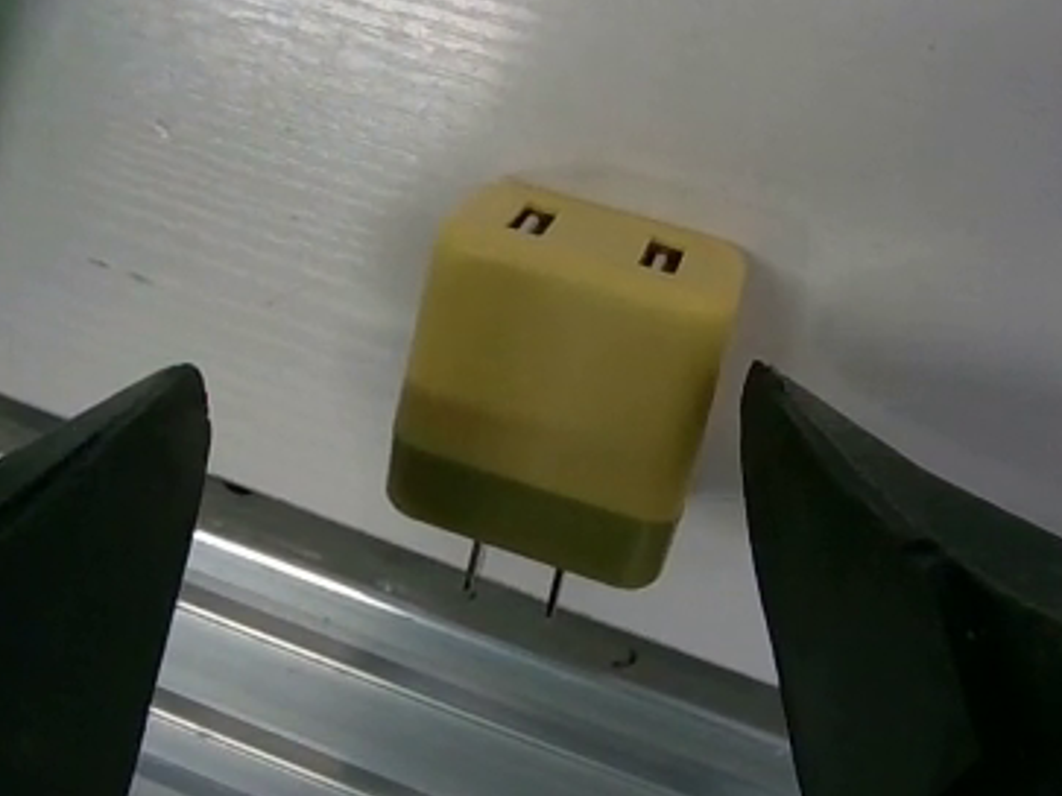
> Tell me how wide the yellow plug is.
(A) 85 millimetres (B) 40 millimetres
B
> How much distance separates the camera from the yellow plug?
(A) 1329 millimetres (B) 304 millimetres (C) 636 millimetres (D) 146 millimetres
D
